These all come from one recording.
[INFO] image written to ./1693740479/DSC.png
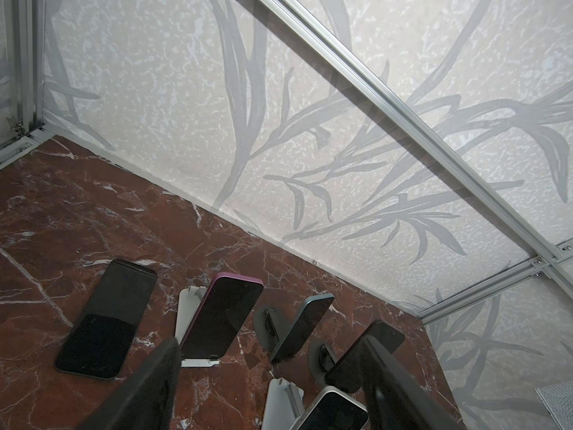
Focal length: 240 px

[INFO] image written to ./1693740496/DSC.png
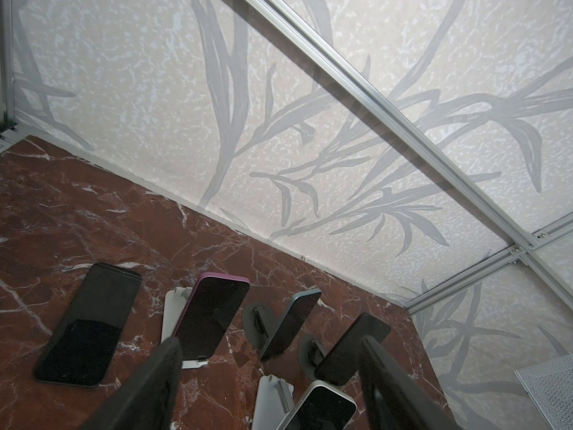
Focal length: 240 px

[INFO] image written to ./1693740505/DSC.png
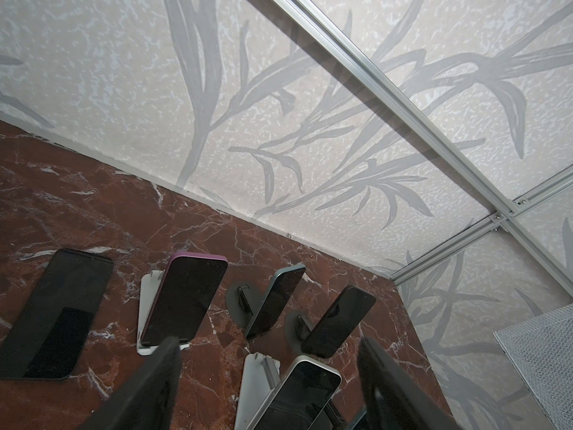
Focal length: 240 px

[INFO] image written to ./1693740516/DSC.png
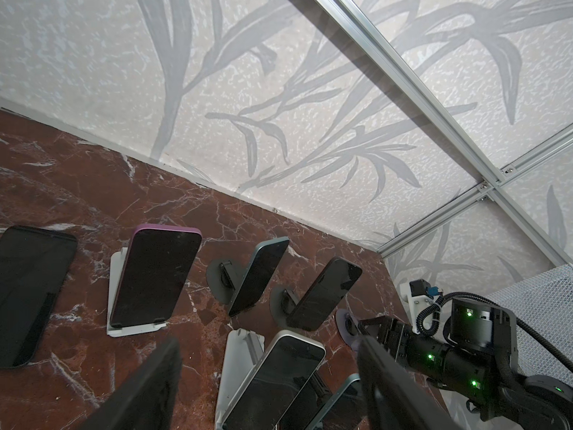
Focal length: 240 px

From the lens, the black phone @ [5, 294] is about 23.9 centimeters away.
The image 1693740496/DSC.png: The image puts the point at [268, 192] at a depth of 57.8 centimeters.
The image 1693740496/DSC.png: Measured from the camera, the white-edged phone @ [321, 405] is 30.3 centimeters away.
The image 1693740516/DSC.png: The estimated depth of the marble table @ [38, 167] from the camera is 33.2 centimeters.
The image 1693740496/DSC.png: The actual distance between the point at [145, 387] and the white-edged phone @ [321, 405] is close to 30.5 centimeters.
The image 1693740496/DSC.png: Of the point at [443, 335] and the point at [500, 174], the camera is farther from the point at [443, 335].
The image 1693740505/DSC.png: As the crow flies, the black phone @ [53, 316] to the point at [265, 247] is 38.8 centimeters.
